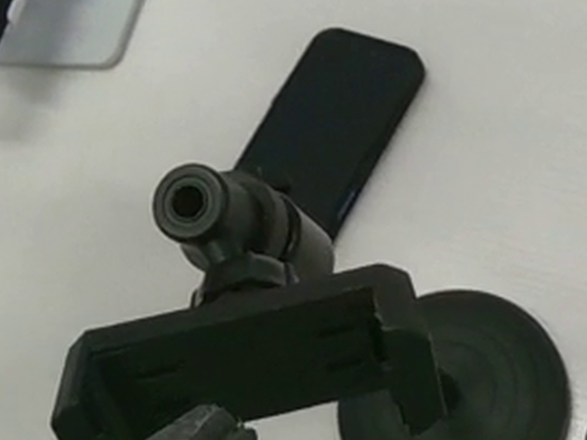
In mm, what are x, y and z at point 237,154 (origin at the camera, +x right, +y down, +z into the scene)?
(-30, -36, 556)

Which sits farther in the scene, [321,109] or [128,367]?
[321,109]

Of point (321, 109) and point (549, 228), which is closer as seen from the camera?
point (549, 228)

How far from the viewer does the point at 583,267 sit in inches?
17.41

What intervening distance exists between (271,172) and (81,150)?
0.140m

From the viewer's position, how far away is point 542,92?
1.622 feet

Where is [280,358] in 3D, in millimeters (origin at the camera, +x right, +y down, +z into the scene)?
(-2, 28, 187)

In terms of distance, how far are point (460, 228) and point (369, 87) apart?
10.2 cm

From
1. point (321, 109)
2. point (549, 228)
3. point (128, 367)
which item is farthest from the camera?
point (321, 109)

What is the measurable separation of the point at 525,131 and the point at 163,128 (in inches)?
8.74

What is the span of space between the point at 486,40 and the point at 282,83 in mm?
122

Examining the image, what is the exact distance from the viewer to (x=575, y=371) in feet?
1.382

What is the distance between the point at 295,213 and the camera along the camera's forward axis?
0.244 metres

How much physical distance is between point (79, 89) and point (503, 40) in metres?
0.275

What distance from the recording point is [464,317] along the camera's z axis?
44.2 centimetres

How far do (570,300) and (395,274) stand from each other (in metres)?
0.278

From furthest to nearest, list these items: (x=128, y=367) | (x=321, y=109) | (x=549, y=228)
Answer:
(x=321, y=109) > (x=549, y=228) > (x=128, y=367)

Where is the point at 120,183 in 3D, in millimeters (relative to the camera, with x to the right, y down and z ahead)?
(-100, -21, 582)

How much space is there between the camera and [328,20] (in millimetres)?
573

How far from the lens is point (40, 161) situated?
615mm

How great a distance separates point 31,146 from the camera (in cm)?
62.5

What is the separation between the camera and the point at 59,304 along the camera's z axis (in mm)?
561

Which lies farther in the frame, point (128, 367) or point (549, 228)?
point (549, 228)
